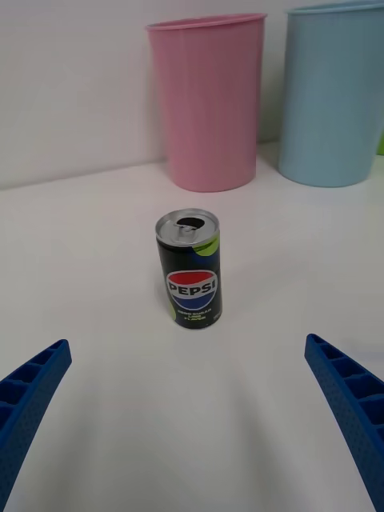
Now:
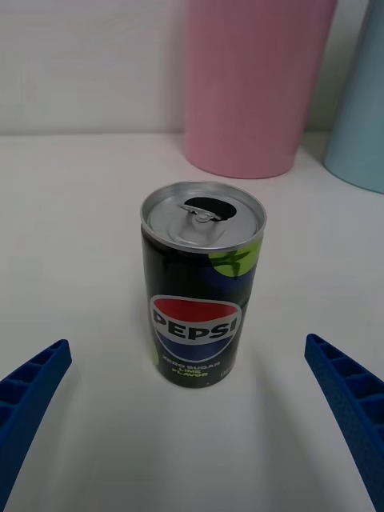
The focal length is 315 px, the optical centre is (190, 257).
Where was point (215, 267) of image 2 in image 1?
[196, 252]
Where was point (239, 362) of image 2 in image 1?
[225, 311]
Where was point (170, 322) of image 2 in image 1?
[178, 287]
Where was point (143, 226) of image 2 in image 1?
[157, 237]
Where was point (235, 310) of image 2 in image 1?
[212, 274]
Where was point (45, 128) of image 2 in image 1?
[57, 173]
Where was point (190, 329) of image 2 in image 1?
[190, 288]
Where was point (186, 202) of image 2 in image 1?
[177, 222]
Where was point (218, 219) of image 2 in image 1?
[195, 228]
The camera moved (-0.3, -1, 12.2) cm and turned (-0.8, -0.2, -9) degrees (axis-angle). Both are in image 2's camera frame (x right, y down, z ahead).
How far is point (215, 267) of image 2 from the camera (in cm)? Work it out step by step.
Match in image 1: (196, 252)
Lens distortion: small
Without the rotation = (196, 252) rotated by (0.8, 0.2, 9) degrees = (198, 249)
Parallax in y = 249 - 267 = -18 px
Pixels from centre = 249 - 257 = -8 px
Depth = (focal length * move down - pixels from centre * move ahead) / parallax = (315 * (-1) - (-8) * 12.2) / (-18) = (-315 - (-97.6)) / (-18) = -217.4 / (-18) = 12.1 cm
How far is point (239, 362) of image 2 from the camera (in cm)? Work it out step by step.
Match in image 1: (225, 311)
Lens distortion: small
Without the rotation = (225, 311) rotated by (0.8, 0.2, 9) degrees = (218, 311)
Parallax in y = 311 - 362 = -51 px
Pixels from centre = 311 - 257 = 54 px
Depth = (focal length * move down - pixels from centre * move ahead) / parallax = (315 * (-1) - 54 * 12.2) / (-51) = (-315 - 658.8) / (-51) = -973.8 / (-51) = 19.1 cm
